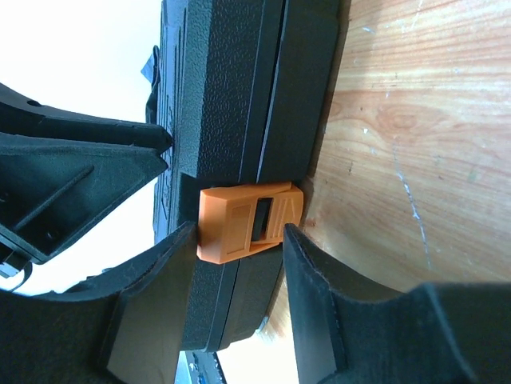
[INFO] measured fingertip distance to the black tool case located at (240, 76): 7.0 centimetres
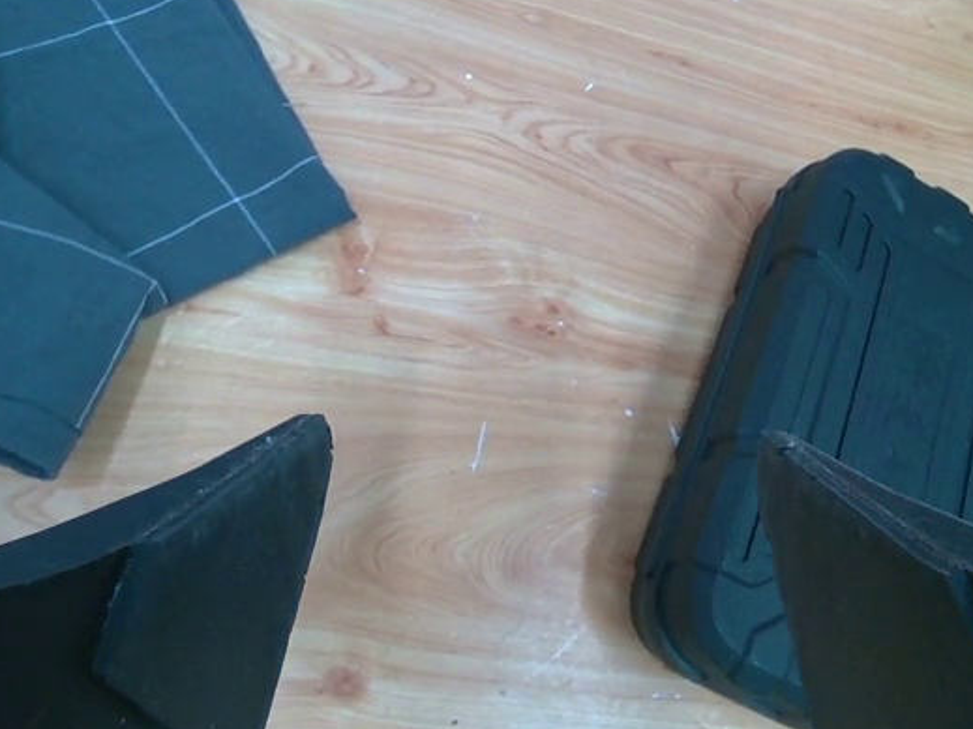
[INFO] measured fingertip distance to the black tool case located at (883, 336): 21.2 centimetres
